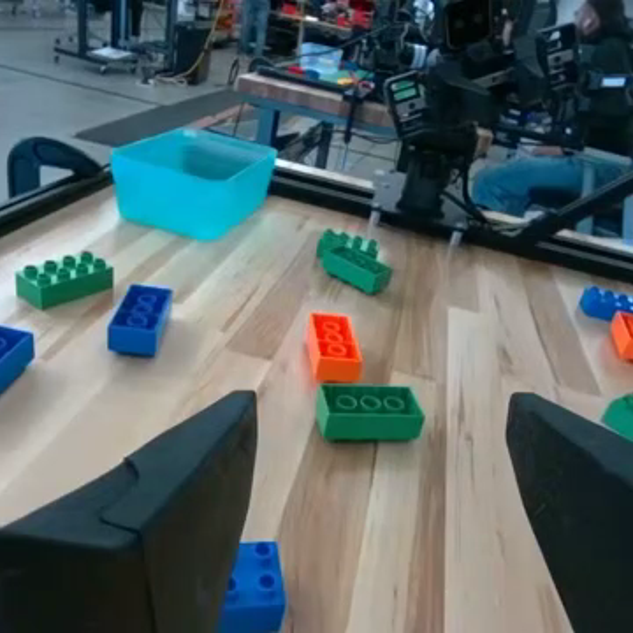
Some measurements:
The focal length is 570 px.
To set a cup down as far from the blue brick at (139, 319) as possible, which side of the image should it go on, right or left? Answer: right
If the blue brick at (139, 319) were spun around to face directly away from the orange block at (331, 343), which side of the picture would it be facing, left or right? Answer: left
